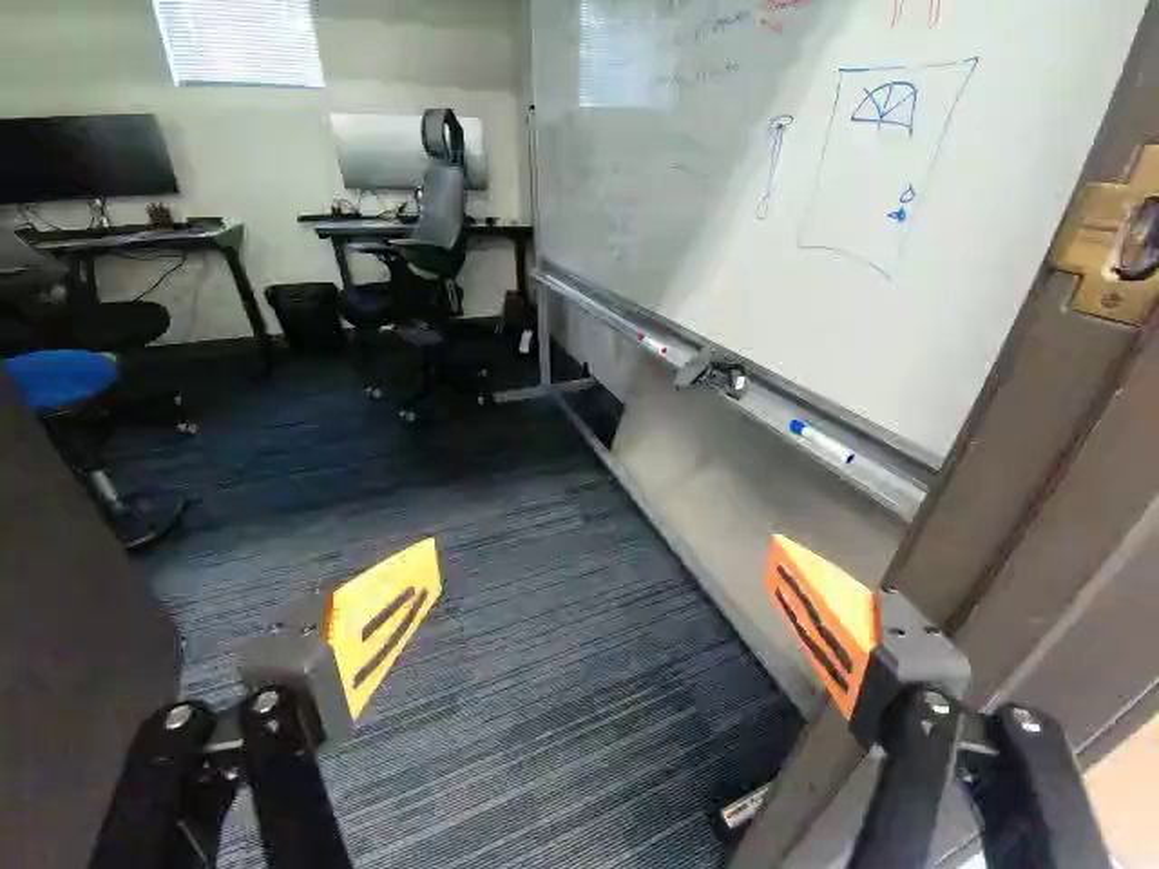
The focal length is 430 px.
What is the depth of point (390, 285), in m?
2.09
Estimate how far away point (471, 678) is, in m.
1.02
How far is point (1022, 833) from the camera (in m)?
0.08
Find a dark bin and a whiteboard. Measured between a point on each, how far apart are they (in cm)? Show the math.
Dark bin: pixel (303, 306), depth ≈ 258.7 cm
Whiteboard: pixel (826, 185), depth ≈ 62.4 cm
Offset across the image ≈ 214.5 cm
Depth offset = 258.7 − 62.4 = 196.3 cm
Distance = √(offset across the image² + depth offset²) = √(214.5² + 196.3²) = 290.8 cm
